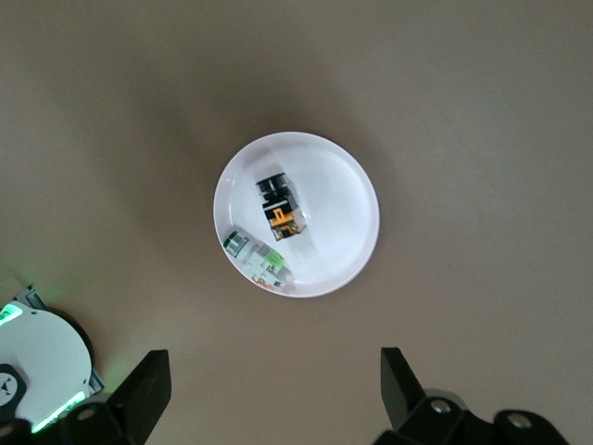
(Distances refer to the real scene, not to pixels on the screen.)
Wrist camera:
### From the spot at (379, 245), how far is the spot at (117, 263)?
13.5 in.

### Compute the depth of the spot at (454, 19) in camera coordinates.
12.9 in.

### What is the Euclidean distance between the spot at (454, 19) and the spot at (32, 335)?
24.5 in.

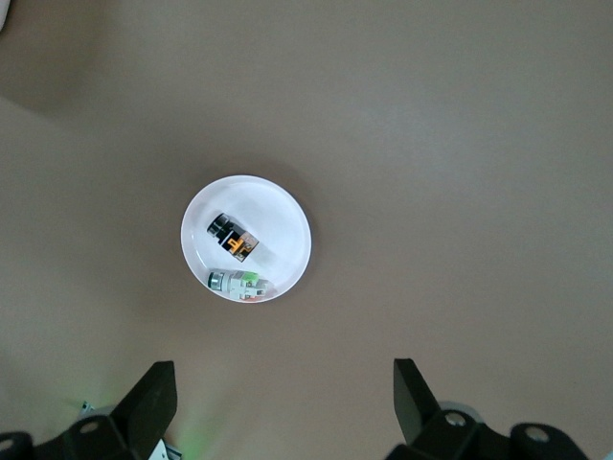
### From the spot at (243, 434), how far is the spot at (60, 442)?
23.4 in.

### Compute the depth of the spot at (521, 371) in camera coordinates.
21.8 in.

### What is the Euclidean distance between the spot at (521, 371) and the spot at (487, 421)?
3.9 in.

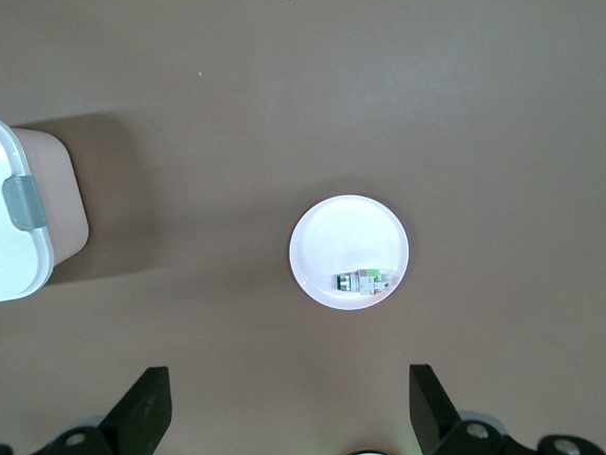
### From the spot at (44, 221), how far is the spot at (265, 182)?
11.7 in.

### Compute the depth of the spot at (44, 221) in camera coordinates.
20.4 in.

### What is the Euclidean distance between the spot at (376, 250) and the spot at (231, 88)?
13.0 in.

